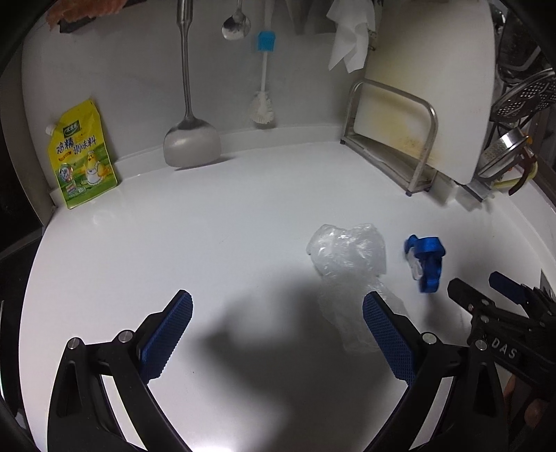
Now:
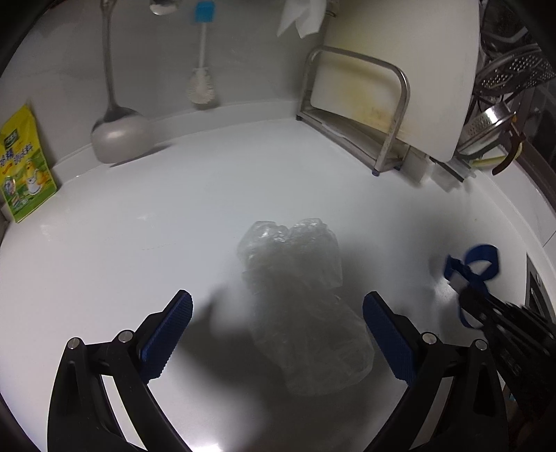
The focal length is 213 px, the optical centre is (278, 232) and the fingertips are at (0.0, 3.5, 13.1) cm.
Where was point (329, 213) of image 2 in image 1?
[373, 225]
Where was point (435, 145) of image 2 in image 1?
[456, 170]
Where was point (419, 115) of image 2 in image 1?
[444, 144]
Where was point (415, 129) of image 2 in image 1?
[441, 156]
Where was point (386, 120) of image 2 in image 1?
[418, 148]
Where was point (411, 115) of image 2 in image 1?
[438, 143]
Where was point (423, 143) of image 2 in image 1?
[448, 168]
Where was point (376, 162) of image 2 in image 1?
[409, 184]
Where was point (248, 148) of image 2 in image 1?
[304, 167]
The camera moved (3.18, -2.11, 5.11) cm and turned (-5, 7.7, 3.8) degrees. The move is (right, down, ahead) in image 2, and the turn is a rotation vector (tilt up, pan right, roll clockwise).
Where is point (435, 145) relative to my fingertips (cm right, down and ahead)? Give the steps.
In image 1: (456, 170)
Lens distortion: too large to triangulate
Depth ≈ 20.0 cm
Right of the camera ≈ 20.1 cm
Down from the camera ≈ -11.1 cm
Offset = (right, down, depth) - fingertips = (20.1, -11.1, 20.0) - (0.0, 3.5, 13.1) = (20.1, -14.6, 6.9) cm
Between the fingers? no
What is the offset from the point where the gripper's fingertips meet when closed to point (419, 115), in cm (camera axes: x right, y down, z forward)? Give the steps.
In image 1: (444, 144)
Lens distortion: too large to triangulate
Depth ≈ 19.9 cm
Right of the camera ≈ 18.3 cm
Down from the camera ≈ -15.1 cm
Offset = (right, down, depth) - fingertips = (18.3, -15.1, 19.9) - (0.0, 3.5, 13.1) = (18.3, -18.6, 6.8) cm
Between the fingers? no
